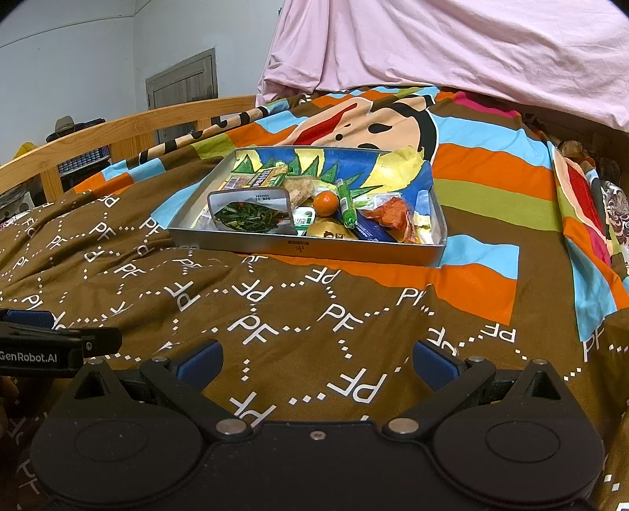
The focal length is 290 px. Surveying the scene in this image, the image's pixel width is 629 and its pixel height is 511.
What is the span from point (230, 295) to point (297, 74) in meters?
0.80

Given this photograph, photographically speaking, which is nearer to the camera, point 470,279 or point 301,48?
point 470,279

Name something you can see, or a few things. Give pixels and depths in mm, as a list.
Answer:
- golden pouch [332, 232]: 354 mm
- orange-red snack bag [393, 214]: 357 mm
- small orange fruit [326, 203]: 371 mm
- green tube [347, 204]: 365 mm
- pink sheet [452, 47]: 503 mm
- shallow silver tray [314, 248]: 333 mm

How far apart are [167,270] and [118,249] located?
10.7 centimetres

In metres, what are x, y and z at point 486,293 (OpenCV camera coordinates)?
(0.161, 0.021, 0.252)

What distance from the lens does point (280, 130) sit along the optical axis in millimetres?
600

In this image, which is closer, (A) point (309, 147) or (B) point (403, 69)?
(A) point (309, 147)

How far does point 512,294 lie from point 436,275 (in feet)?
0.27

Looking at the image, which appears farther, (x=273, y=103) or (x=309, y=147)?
(x=273, y=103)

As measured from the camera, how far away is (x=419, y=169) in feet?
1.46

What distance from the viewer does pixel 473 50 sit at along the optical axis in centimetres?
47.0

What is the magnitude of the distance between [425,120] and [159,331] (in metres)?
0.57

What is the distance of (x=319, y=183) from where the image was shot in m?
0.47

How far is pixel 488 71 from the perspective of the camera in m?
0.46

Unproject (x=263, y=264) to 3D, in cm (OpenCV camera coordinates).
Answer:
(-6.2, -0.8, 32.3)

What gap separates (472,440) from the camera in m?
0.05

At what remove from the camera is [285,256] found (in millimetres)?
350

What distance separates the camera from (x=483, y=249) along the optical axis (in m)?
0.31
